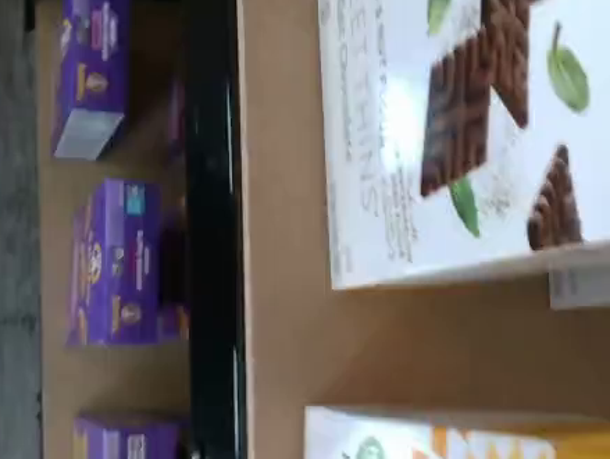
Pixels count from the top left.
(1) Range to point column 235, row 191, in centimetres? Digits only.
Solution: 31.0
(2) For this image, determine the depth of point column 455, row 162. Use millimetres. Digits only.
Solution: 213
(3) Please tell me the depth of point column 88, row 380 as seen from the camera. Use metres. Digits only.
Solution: 0.890
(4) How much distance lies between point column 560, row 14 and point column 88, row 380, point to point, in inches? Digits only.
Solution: 31.2
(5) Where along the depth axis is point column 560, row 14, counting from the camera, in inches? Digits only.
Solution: 7.0
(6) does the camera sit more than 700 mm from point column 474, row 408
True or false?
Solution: False
